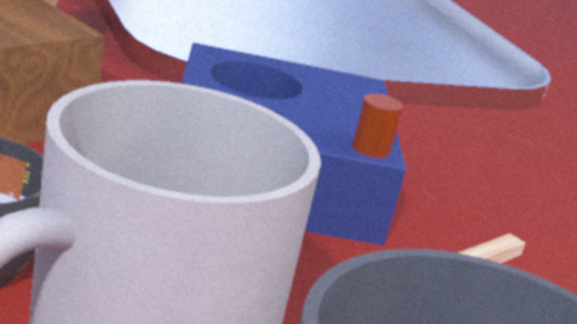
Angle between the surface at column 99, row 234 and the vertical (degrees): 0
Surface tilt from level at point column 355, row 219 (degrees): 90
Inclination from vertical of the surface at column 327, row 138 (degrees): 90
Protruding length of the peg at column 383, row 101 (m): 0.023
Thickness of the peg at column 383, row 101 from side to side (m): 0.018
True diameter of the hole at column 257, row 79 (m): 0.047
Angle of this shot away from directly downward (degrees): 66
